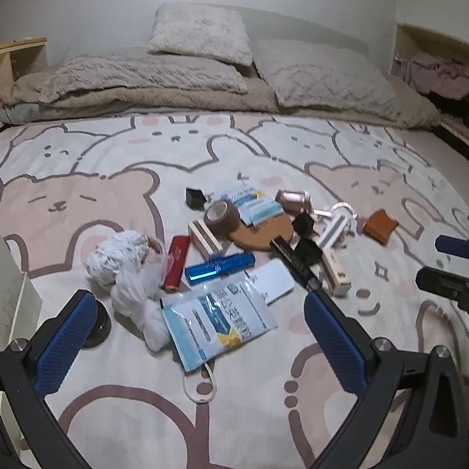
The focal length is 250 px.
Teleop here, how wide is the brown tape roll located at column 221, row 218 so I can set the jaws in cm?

4.3 centimetres.

